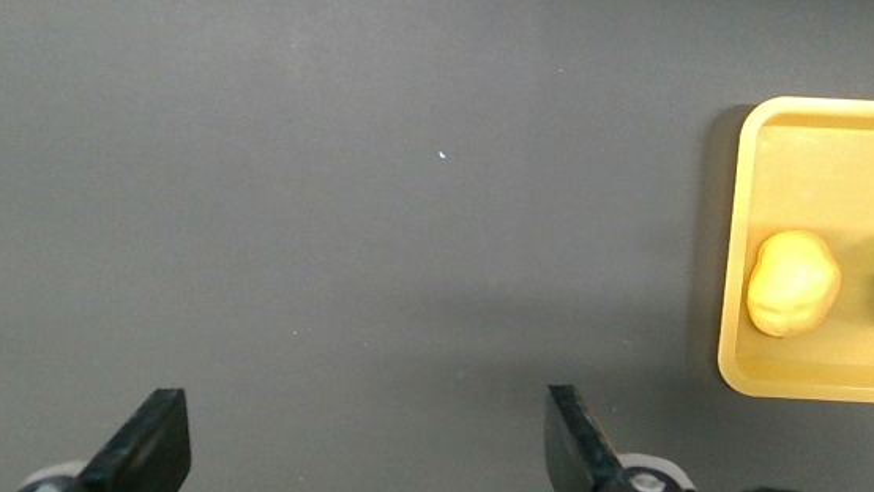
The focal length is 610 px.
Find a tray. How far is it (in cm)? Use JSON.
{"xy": [821, 169], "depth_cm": 54.2}
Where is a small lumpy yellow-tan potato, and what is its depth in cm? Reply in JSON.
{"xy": [797, 275], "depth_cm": 50.3}
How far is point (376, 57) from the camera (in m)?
0.546
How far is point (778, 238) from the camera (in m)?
0.524
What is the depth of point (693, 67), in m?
0.539
